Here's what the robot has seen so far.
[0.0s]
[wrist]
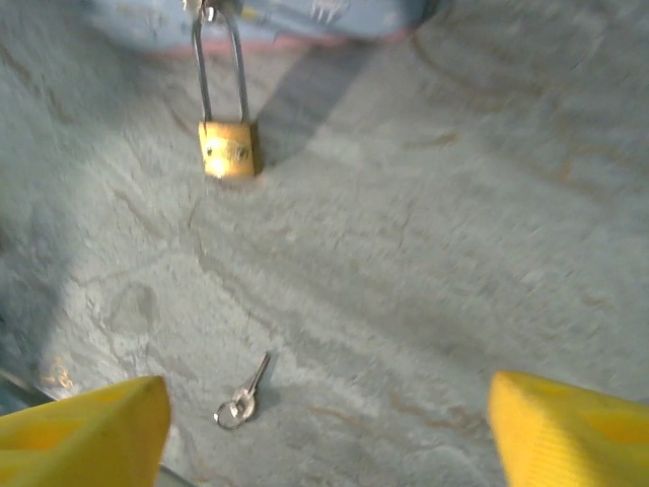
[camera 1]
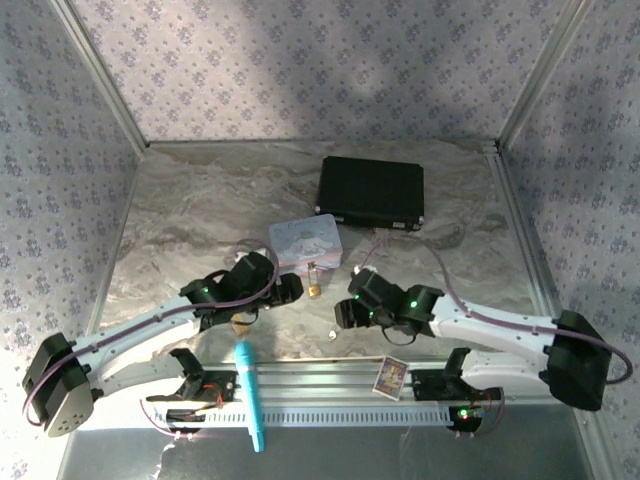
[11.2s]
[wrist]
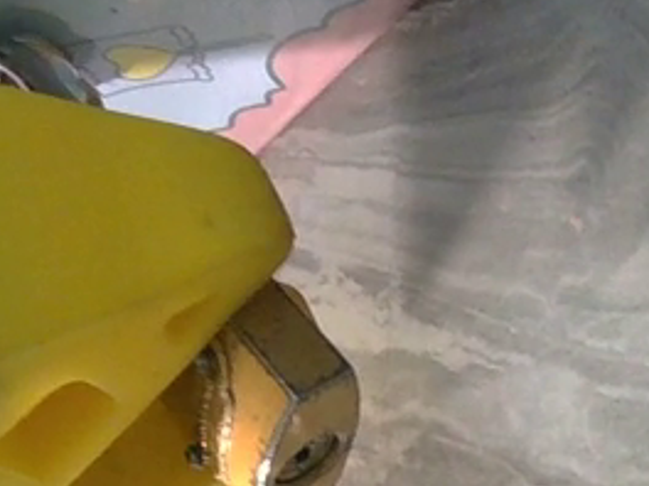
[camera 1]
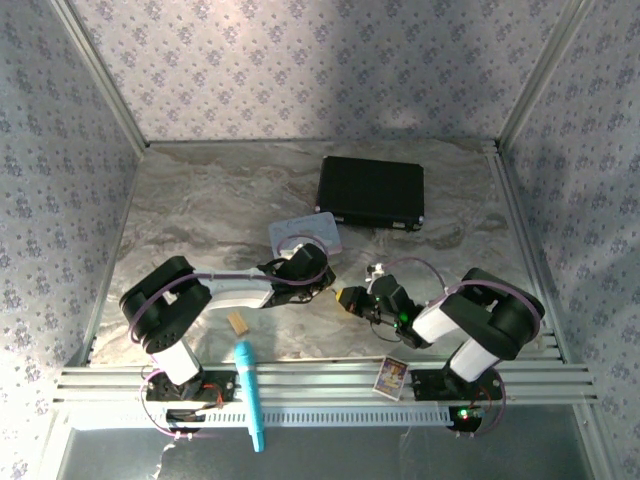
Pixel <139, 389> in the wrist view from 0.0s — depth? 8.2 cm
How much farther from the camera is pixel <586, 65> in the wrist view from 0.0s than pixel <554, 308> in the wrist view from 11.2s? 5.2 cm
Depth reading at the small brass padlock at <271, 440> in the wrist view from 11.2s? 9.0 cm
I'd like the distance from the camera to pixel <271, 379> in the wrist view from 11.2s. 8.8 cm
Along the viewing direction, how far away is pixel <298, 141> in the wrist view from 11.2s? 16.3 cm
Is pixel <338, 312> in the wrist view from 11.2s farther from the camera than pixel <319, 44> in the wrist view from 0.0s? no
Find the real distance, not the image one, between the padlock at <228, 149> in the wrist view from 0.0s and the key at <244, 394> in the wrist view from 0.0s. 12.0 cm
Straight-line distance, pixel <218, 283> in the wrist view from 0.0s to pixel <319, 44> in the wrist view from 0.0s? 13.1 cm
